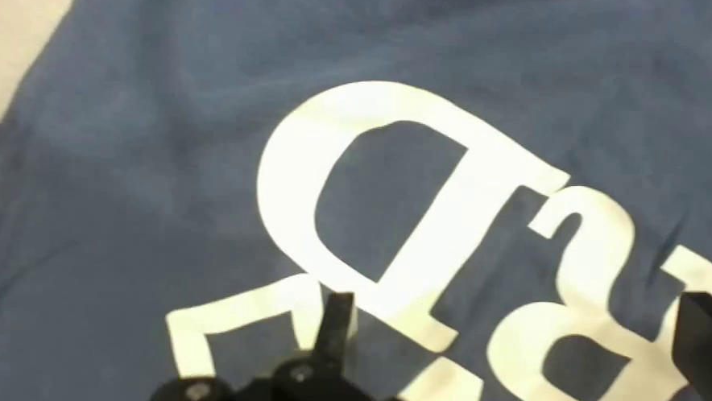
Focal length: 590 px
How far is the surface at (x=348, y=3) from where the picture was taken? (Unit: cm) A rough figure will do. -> approximately 27 cm
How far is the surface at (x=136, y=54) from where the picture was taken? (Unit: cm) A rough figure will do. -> approximately 27 cm
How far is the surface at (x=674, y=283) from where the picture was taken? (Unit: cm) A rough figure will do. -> approximately 27 cm
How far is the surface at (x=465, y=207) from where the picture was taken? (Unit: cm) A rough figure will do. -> approximately 27 cm
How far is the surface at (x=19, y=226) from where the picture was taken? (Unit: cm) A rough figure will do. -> approximately 29 cm
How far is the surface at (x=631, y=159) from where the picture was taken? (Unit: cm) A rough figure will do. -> approximately 27 cm
